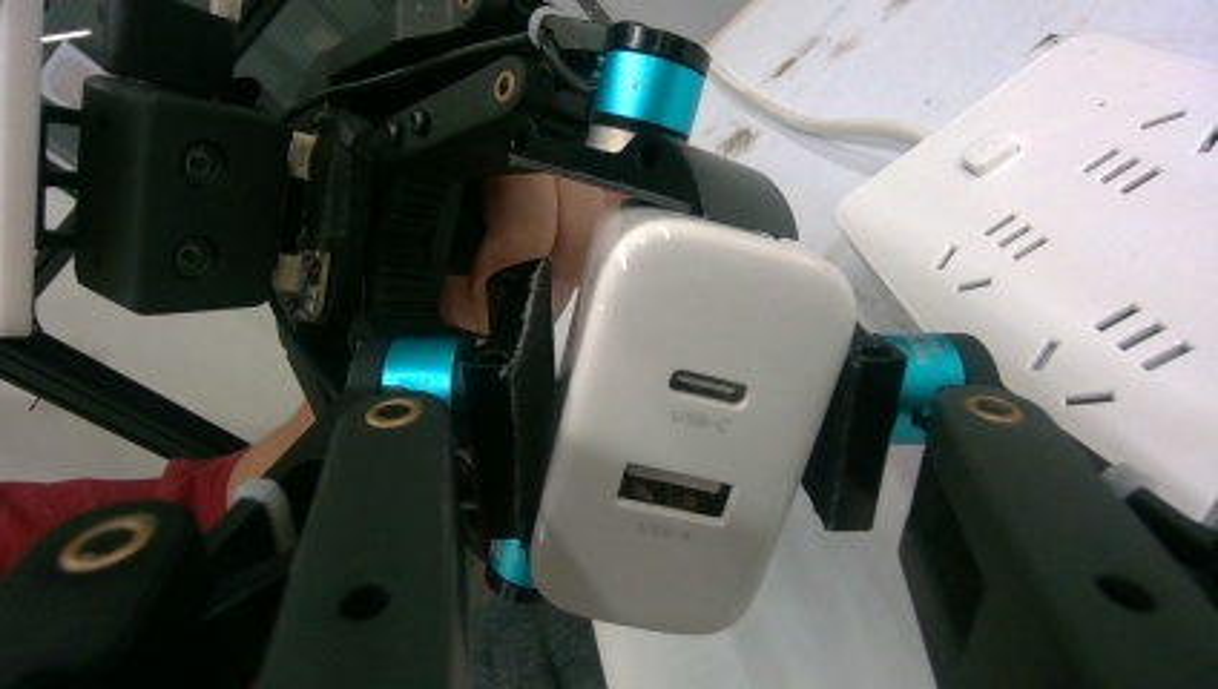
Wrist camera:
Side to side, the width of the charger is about 1.3 inches.
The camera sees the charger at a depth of 3.1 inches.
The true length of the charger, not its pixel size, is 2.2 inches.
